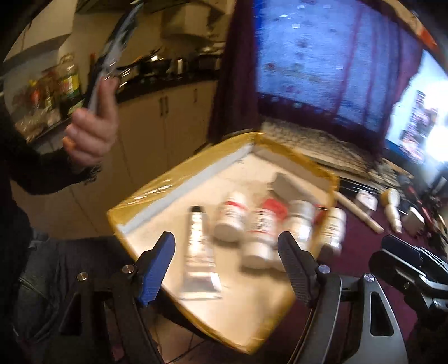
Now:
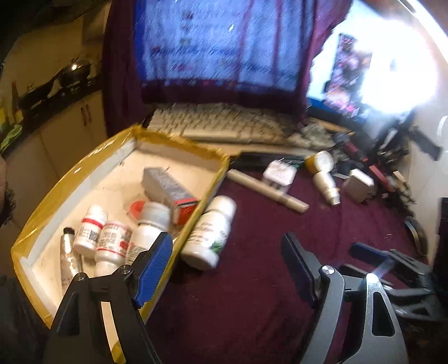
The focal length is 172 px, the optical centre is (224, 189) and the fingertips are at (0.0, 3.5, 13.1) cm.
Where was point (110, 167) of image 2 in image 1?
[230, 162]
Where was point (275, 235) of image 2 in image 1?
[363, 246]
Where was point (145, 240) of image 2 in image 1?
[302, 230]
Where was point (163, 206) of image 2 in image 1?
[312, 206]
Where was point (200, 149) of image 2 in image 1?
[316, 168]
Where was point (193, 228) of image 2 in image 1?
[323, 226]
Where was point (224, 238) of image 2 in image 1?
[340, 238]
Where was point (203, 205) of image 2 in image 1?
[327, 212]
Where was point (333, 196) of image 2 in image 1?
[397, 225]
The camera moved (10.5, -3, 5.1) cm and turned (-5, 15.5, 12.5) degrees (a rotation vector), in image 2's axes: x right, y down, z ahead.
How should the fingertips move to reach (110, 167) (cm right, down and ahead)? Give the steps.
In image 1: (230, 162)
Lens distortion: too large to triangulate
Depth ≈ 23.5 cm
Right of the camera ≈ -18.7 cm
Down from the camera ≈ -3.5 cm
Offset = (right, down, depth) - fingertips = (-18.7, -3.5, 23.5) - (0.0, 3.5, 13.1) = (-18.7, -7.0, 10.4) cm
Between the fingers? no
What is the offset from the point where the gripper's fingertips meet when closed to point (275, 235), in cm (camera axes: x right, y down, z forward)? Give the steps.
In image 1: (363, 246)
Lens distortion: too large to triangulate
Depth ≈ 19.4 cm
Right of the camera ≈ 6.1 cm
Down from the camera ≈ 5.5 cm
Offset = (right, down, depth) - fingertips = (6.1, 5.5, 19.4) - (0.0, 3.5, 13.1) = (6.1, 2.0, 6.3) cm
Between the fingers? no
